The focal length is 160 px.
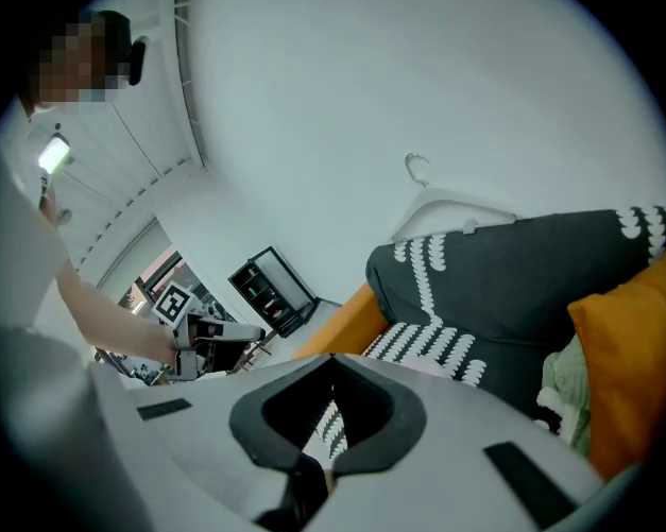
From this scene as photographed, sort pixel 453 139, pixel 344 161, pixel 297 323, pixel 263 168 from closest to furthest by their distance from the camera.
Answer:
pixel 453 139 → pixel 344 161 → pixel 263 168 → pixel 297 323

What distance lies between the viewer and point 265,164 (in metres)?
0.782

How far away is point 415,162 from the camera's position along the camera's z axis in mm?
323

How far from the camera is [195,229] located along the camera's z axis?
151.2 centimetres

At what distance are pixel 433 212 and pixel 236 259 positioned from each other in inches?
72.48

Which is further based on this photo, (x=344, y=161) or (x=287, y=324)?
(x=287, y=324)

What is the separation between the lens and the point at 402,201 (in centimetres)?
42.0

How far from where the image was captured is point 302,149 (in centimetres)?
56.1

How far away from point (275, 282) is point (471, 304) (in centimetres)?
163.6

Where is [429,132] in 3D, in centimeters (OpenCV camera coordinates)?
(20.2, -28.5, 25.1)

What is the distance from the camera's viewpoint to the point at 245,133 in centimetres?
70.9

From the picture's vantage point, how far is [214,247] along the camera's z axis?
1570mm

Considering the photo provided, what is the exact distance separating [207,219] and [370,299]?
6.435ft

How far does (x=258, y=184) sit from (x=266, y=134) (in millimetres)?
384

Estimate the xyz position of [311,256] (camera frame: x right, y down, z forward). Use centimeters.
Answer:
(-14.7, -6.6, 110.2)

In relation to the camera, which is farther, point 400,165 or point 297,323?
point 297,323

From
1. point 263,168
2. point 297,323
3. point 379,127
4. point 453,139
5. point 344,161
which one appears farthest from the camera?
point 297,323

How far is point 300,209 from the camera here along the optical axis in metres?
0.838

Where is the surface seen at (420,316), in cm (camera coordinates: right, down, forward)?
(27.5, 16.1, 45.7)

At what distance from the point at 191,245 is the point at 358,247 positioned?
1.905 metres

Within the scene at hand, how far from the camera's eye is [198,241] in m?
1.519

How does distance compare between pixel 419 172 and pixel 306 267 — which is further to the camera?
pixel 306 267

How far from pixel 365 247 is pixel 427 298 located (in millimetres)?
323
